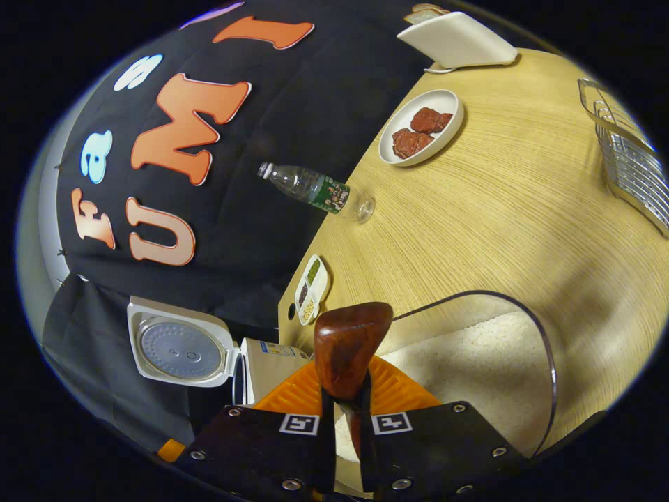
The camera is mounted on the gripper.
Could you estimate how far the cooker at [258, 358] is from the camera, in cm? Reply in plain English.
The cooker at [258, 358] sits 31.1 cm from the camera.
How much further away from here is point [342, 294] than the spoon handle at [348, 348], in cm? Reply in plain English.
The additional distance from the camera to point [342, 294], beyond the spoon handle at [348, 348], is 34.4 cm.
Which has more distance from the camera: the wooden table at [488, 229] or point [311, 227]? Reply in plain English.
Between point [311, 227] and the wooden table at [488, 229], the more distant from the lens is point [311, 227].
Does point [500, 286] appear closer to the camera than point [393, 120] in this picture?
yes
